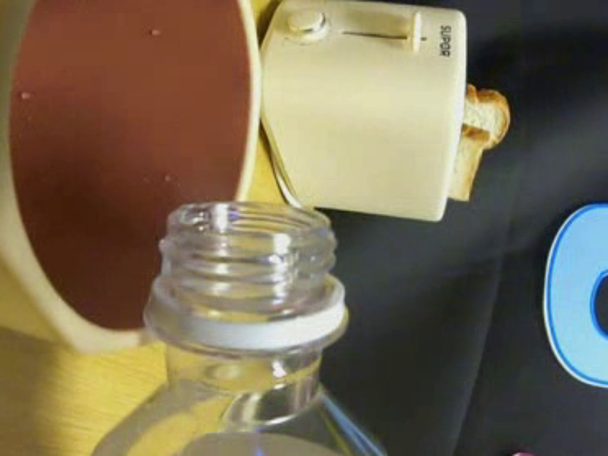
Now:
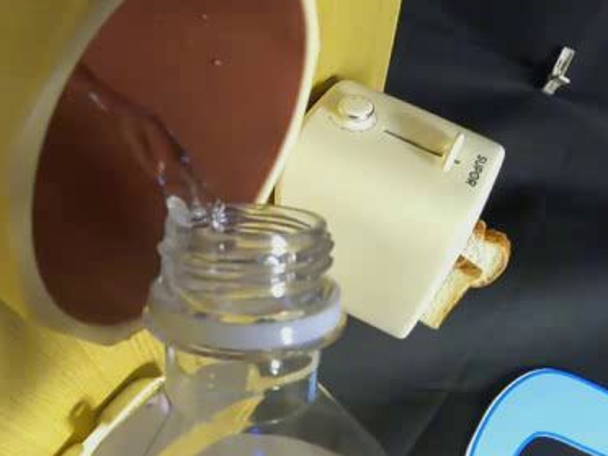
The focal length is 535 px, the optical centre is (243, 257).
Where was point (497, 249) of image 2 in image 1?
[495, 106]
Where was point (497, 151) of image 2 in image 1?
[457, 17]
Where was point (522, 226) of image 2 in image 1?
[509, 78]
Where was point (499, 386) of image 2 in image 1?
[550, 235]
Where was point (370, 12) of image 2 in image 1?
out of view
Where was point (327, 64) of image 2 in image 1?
out of view
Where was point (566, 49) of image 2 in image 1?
out of view
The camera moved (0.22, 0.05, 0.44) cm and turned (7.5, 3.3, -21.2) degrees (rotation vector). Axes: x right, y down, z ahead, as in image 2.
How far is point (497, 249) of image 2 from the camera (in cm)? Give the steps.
Match in image 1: (495, 106)
Lens distortion: too large to triangulate
Depth by eye ≈ 44.8 cm
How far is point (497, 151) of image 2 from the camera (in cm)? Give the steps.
Match in image 1: (457, 17)
Lens distortion: too large to triangulate
Depth by eye ≈ 38.7 cm
